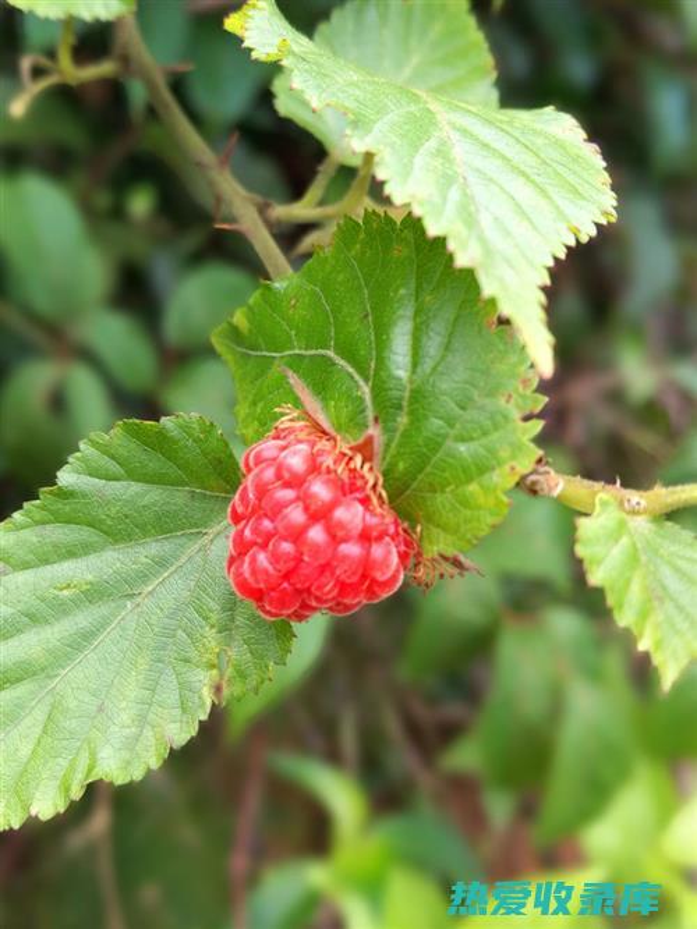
The green leaf underside located at [395, 372]: how wide?
My estimate is 1.1 inches.
To pick up the red raspberry, how wide is it across?
About 0.7 inches.
